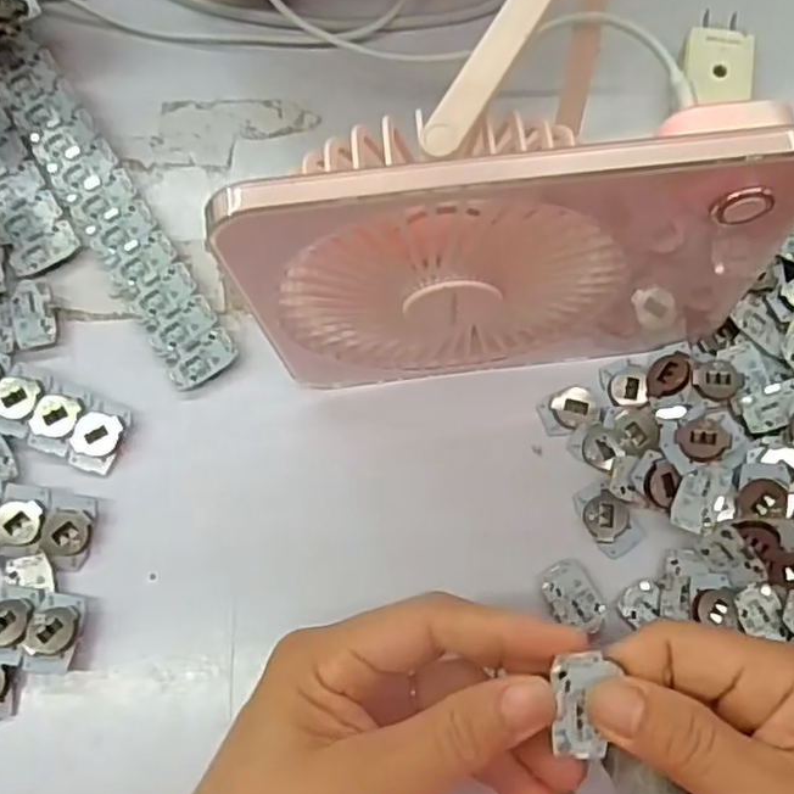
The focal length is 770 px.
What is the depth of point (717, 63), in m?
0.345
